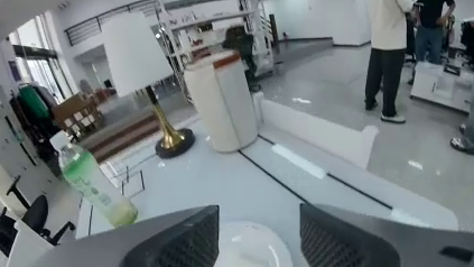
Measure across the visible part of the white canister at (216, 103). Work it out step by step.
Actual size ≈ 12.9 cm
Edge pixels: (196, 110), (250, 94)
Size in pixels = √((250 - 196)² + (110 - 94)²) = 56 px
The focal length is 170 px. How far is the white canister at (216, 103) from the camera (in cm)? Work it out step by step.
Distance from the camera = focal length × actual size / size in pixels = 170 × 12.9 / 56 = 39.2 cm
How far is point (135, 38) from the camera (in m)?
0.315
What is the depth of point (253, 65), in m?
2.895
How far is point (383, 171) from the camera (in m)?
1.174
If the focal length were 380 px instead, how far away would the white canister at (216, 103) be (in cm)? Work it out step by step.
Distance from the camera = focal length × actual size / size in pixels = 380 × 12.9 / 56 = 87.5 cm
